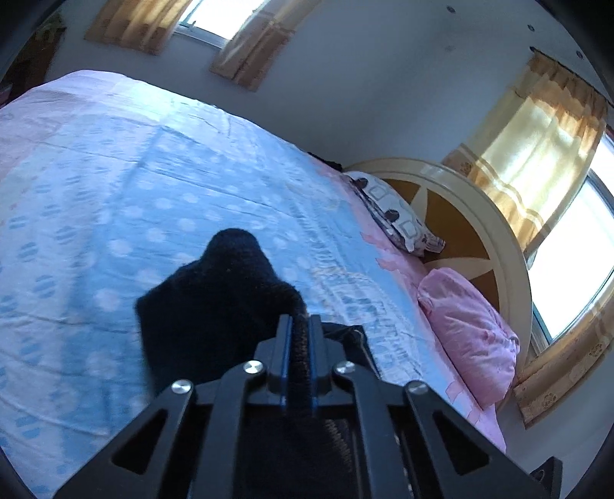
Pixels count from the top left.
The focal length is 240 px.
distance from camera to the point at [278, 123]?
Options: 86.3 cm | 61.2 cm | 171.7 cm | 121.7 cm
171.7 cm
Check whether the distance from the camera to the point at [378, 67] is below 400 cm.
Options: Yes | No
Yes
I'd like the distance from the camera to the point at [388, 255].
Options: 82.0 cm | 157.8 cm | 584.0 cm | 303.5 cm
82.0 cm
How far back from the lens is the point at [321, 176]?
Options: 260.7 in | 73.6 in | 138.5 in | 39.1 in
39.1 in
